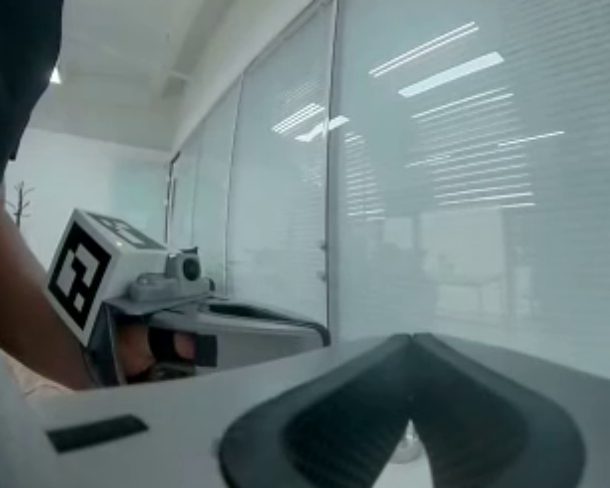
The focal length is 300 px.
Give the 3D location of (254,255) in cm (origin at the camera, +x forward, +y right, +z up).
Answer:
(156.3, -25.2, -6.1)

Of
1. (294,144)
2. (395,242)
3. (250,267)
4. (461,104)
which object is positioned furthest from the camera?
(250,267)

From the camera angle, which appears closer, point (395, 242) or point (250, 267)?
point (395, 242)

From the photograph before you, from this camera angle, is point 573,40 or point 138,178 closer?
point 573,40

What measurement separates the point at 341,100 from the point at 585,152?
2.763 ft

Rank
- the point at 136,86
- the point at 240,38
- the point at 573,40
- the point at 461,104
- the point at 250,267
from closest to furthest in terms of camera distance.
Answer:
the point at 573,40 → the point at 461,104 → the point at 250,267 → the point at 240,38 → the point at 136,86

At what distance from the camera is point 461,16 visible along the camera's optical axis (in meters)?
0.59

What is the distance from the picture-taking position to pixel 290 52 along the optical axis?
1399 mm

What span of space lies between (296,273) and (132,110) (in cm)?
420.6

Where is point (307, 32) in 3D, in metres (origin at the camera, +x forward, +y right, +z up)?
(1.264, -0.045, 1.003)

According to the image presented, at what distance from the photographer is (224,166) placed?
6.845 feet

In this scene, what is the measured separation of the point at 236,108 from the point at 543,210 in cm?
199.4

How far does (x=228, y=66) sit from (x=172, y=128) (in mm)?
2461

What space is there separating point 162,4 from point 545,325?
3.79 metres

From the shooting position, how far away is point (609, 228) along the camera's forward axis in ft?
1.19

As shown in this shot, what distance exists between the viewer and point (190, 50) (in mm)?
3269

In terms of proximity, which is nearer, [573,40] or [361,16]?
[573,40]

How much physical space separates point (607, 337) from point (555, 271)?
168 mm

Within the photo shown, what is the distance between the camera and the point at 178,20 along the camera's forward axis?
2.69 metres

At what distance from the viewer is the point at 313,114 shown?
1157mm

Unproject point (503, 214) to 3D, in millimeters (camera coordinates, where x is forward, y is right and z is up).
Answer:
(548, 419, 53)

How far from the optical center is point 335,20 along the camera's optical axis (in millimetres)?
1052

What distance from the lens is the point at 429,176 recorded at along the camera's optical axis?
71.0 centimetres
